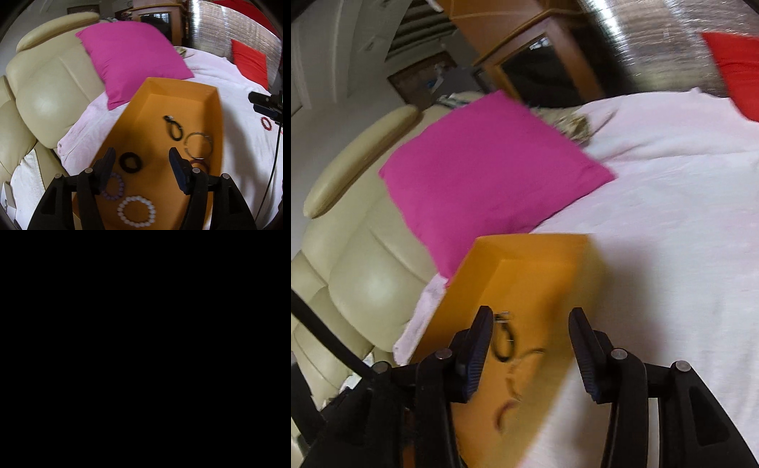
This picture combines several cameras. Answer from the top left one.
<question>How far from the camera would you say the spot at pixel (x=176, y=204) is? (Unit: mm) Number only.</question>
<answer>140</answer>
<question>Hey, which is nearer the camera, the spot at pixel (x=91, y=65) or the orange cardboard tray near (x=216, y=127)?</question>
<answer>orange cardboard tray near (x=216, y=127)</answer>
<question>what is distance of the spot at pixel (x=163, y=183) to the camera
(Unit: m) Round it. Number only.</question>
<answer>0.17</answer>
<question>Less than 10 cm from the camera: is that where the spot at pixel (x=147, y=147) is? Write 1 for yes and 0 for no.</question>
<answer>0</answer>
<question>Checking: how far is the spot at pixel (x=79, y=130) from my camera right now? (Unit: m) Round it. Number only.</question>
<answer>0.29</answer>
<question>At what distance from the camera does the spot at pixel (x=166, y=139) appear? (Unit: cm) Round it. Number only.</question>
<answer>23</answer>
